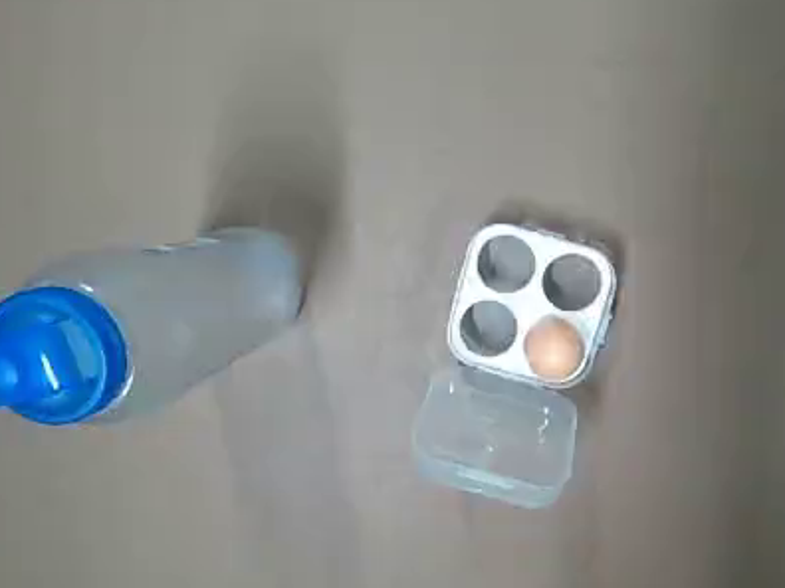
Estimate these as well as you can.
Query: What is the larger object in real life, the egg carton at 524,274 or the brown egg at 554,343?
1. the egg carton 2. the brown egg
Result: 1. the egg carton
Query: Okay, so there's the bottle at 110,333. Is the brown egg at 554,343 closer to the camera than that, or farther?
1. closer 2. farther
Result: 2. farther
Query: Seen from the camera, does the bottle at 110,333 have to move closer or farther to get over to the egg carton at 524,274?
1. farther 2. closer
Result: 1. farther
Query: hey, in this photo is the bottle at 110,333 on the left or right side of the brown egg at 554,343?
1. right 2. left
Result: 2. left
Query: If the robot picked up the egg carton at 524,274, which horizontal direction would it need to carry it to reach the bottle at 110,333?
1. right 2. left
Result: 2. left
